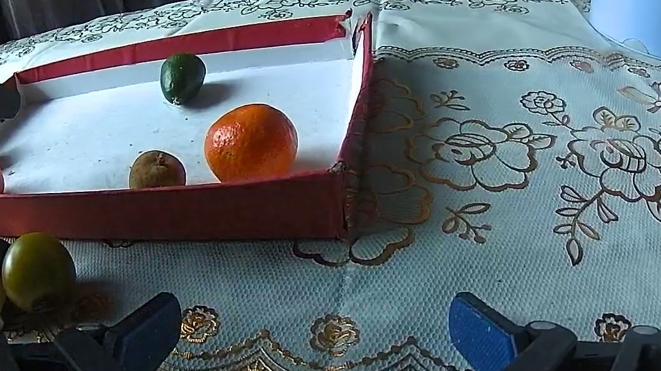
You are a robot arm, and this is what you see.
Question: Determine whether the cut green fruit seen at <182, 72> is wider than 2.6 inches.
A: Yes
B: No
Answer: B: No

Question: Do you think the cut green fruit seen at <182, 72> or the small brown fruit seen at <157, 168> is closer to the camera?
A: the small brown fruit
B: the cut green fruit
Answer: A: the small brown fruit

